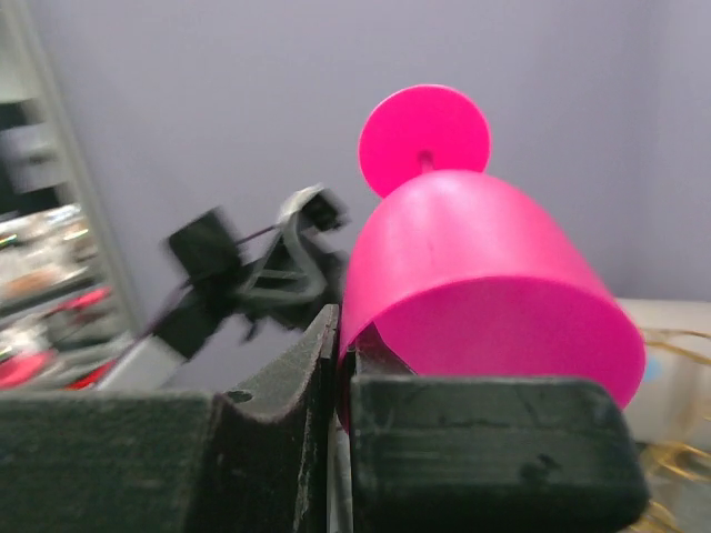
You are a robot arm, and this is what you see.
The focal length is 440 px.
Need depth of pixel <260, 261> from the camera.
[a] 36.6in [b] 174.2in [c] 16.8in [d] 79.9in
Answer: c
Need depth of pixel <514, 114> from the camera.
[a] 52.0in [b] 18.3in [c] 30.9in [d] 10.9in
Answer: c
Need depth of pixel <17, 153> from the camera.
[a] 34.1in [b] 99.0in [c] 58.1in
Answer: c
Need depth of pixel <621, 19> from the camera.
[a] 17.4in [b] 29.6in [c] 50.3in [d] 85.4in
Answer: b
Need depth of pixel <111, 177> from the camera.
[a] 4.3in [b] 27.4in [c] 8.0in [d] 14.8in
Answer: b
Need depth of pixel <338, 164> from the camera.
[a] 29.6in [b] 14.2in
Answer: a
